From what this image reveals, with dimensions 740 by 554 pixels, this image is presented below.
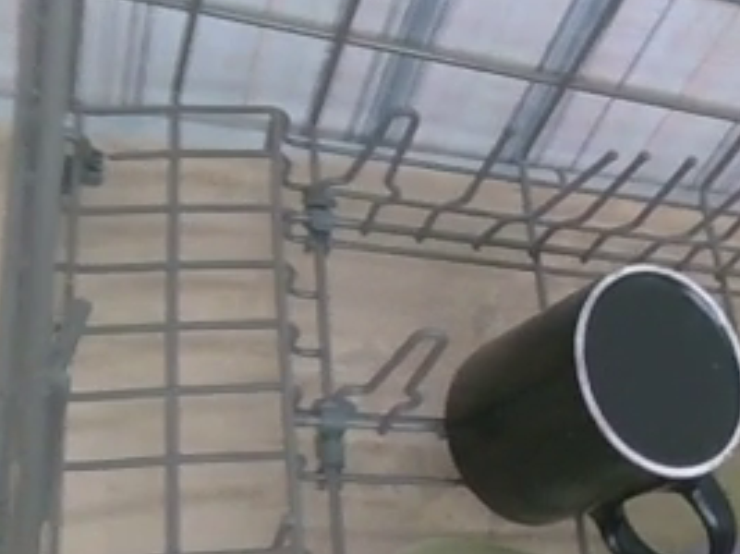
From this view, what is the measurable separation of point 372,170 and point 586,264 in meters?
0.125

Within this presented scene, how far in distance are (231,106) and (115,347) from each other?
0.133 metres

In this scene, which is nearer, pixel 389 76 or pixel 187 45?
pixel 187 45

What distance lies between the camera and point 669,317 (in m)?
0.388

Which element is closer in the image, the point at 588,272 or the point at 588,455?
the point at 588,455

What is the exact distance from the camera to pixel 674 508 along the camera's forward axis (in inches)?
18.21

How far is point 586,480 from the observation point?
1.245 ft

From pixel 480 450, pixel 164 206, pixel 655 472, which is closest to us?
pixel 655 472

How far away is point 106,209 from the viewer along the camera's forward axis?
506mm

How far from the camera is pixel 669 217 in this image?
0.630 metres

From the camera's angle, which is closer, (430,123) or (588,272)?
(588,272)

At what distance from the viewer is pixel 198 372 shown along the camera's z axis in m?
0.478

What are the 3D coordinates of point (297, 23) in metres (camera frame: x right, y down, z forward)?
(-0.030, -0.114, 0.523)

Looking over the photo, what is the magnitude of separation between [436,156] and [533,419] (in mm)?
268

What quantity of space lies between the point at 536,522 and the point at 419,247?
18.0 cm

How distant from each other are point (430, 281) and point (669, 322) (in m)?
0.185

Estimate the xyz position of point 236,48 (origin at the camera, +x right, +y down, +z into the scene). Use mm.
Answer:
(-62, -109, 558)

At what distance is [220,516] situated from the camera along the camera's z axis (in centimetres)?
44.6

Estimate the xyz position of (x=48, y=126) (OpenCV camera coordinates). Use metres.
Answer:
(-0.064, -0.030, 0.236)

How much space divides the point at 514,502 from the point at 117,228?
221 mm

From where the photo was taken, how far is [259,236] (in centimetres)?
52.5

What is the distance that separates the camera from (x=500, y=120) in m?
0.615

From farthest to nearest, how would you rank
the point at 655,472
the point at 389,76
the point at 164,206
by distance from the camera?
the point at 389,76 → the point at 164,206 → the point at 655,472
